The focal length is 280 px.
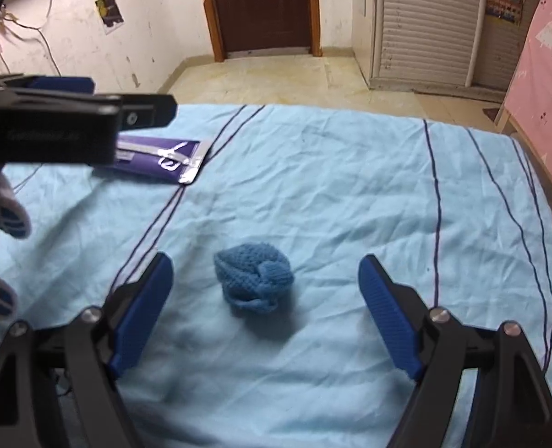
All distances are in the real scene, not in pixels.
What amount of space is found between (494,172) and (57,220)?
0.348m

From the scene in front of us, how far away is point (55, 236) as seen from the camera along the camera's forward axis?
16.9 cm

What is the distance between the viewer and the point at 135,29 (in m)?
1.323

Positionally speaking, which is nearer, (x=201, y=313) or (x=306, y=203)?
(x=201, y=313)

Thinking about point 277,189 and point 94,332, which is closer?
point 94,332

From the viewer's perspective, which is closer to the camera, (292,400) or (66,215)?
(292,400)

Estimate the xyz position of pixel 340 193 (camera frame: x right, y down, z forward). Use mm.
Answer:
(40, -19, 171)

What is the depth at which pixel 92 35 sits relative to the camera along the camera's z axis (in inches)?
38.18

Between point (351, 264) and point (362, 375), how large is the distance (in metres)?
0.059

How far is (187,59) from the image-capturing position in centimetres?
208.1

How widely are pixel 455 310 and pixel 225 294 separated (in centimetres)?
11.6

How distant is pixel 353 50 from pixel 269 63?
2.297 feet

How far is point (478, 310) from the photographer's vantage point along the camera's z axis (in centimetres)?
11.8

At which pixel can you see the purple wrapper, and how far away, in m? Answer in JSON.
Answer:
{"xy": [163, 160], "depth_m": 0.190}

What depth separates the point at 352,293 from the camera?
13.6cm

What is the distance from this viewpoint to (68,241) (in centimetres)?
16.5

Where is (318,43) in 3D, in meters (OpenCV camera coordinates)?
(0.361, -1.433, 1.914)

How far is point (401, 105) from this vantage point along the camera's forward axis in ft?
4.926
